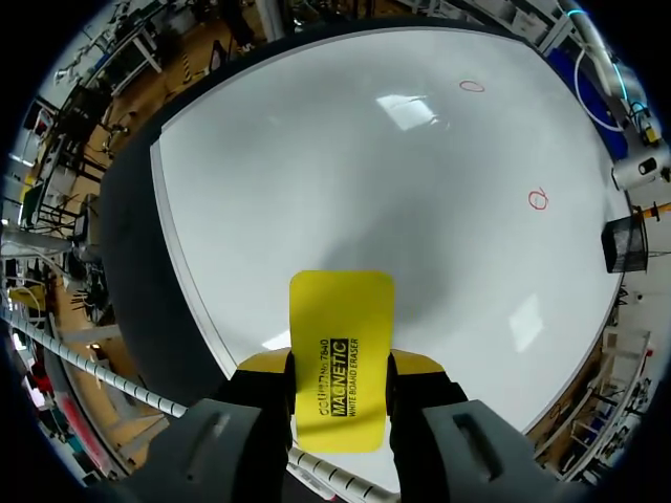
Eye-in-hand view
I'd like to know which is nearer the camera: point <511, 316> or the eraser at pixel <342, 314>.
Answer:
the eraser at pixel <342, 314>
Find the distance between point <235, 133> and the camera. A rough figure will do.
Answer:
approx. 17 centimeters
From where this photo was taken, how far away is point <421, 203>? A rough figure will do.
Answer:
approx. 16 centimeters
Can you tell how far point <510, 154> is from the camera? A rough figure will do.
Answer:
approx. 17 centimeters
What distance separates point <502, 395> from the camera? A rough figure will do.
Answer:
approx. 15 centimeters
